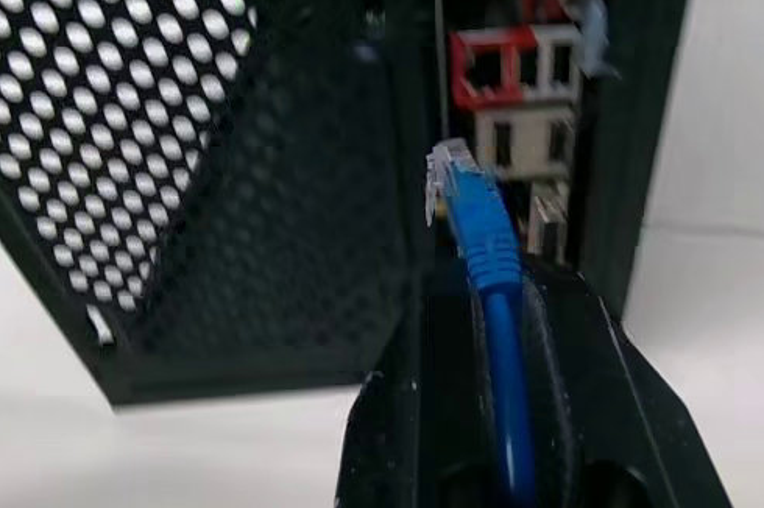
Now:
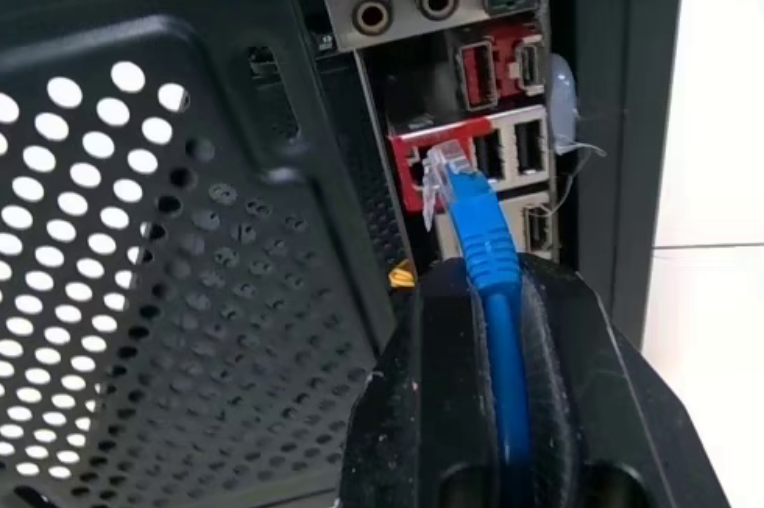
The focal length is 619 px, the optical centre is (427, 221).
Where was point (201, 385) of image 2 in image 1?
[257, 240]
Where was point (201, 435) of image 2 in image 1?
[247, 291]
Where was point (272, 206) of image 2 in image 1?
[349, 79]
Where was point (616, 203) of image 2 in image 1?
[628, 128]
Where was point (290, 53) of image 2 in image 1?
out of view
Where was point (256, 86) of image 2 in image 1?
out of view
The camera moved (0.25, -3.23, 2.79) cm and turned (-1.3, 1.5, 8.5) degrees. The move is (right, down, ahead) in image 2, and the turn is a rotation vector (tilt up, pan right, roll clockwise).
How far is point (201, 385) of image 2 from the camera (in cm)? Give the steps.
Same point in image 1: (257, 240)
Lens distortion: small
Without the rotation = (257, 240) rotated by (1.3, -1.5, -8.5) degrees = (243, 252)
Disparity in y = 252 - 385 = -133 px
Pixels from centre = 252 - 221 = 31 px
Depth = (focal length * move down - pixels from centre * move ahead) / disparity = (619 * (-3.23) - 31 * 2.79) / (-133) = (-1999.37 - 86.49) / (-133) = -2085.86 / (-133) = 15.7 cm
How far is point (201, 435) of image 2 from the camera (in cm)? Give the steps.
Same point in image 1: (247, 291)
Lens distortion: small
Without the rotation = (247, 291) rotated by (1.3, -1.5, -8.5) degrees = (241, 304)
Disparity in y = 304 - 435 = -131 px
Pixels from centre = 304 - 221 = 83 px
Depth = (focal length * move down - pixels from centre * move ahead) / disparity = (619 * (-3.23) - 83 * 2.79) / (-131) = (-1999.37 - 231.57) / (-131) = -2230.94 / (-131) = 17.0 cm
